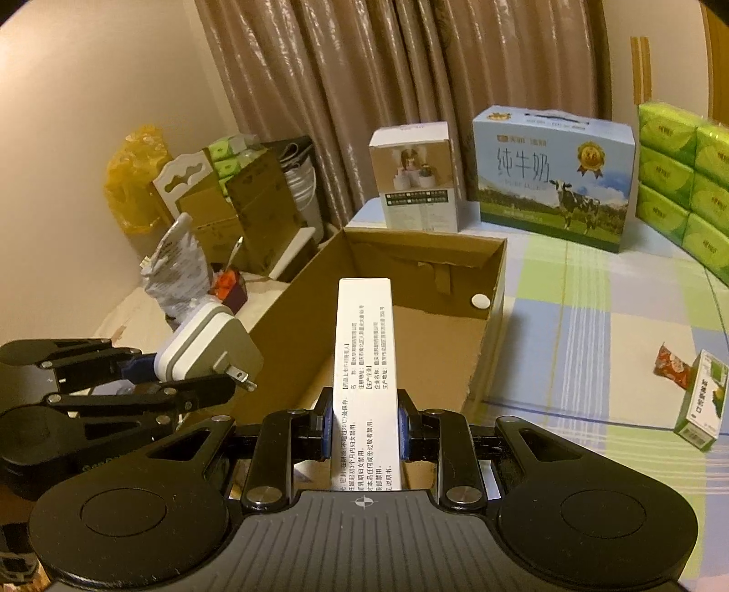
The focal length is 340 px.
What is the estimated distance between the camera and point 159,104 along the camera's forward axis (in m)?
1.25

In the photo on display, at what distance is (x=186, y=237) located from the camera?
1.02 meters

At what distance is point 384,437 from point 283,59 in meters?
1.73

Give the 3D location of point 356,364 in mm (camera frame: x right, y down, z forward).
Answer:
(-2, 19, 127)

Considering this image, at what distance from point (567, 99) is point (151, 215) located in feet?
5.91

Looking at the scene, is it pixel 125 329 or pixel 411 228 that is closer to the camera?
pixel 411 228

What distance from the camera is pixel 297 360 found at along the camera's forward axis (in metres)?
0.40

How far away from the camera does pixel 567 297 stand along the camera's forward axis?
1.407 ft

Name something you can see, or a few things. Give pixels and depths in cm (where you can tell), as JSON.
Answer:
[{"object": "red snack packet", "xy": [672, 364]}, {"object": "white medicine box", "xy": [364, 364], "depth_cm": 12.7}, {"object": "small green box", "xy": [702, 401]}]

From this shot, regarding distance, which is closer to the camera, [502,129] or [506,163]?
[502,129]

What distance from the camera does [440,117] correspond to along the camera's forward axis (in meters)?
1.24

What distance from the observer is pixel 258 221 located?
3.920 ft

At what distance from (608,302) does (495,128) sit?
32.3cm

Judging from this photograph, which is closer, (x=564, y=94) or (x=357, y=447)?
(x=357, y=447)

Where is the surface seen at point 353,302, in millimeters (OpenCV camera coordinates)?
(-4, -5, 145)

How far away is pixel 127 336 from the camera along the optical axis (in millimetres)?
1141

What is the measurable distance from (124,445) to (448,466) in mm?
116

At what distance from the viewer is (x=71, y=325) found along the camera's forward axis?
111.0 cm
